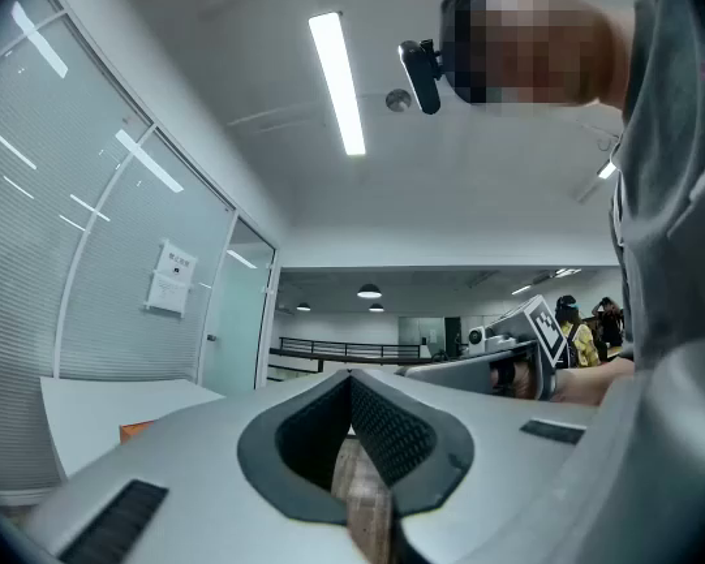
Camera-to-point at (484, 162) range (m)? Somewhere near 2.39 m.
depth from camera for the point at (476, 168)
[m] Approximately 2.53 m.
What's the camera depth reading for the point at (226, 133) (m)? Depth: 1.44 m.
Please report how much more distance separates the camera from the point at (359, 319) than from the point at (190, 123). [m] Around 4.90 m, I think.
